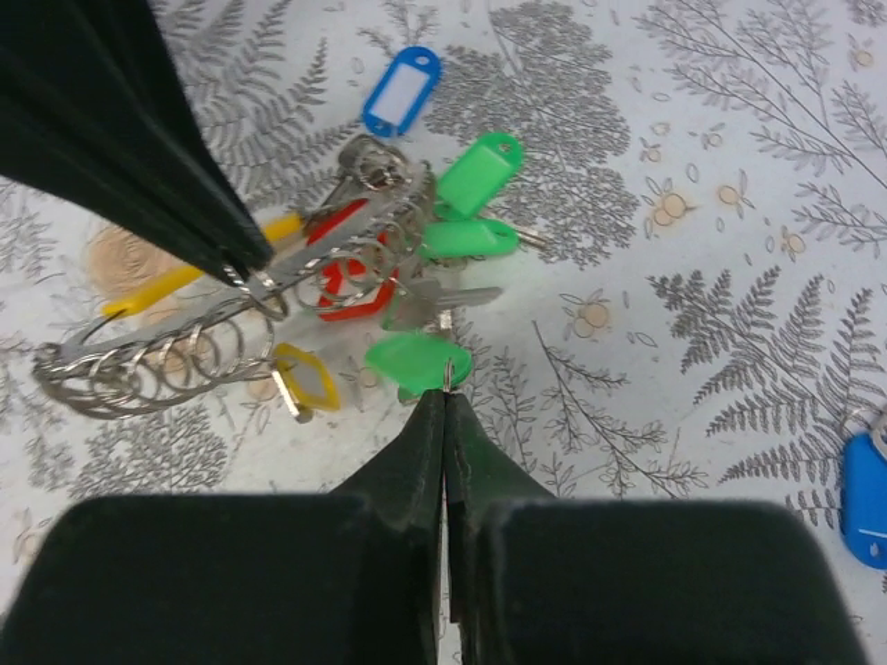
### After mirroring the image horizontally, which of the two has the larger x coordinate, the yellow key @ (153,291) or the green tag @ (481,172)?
The yellow key

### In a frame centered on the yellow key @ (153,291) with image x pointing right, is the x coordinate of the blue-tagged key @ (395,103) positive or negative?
Positive

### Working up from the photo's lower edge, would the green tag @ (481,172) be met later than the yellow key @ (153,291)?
Yes

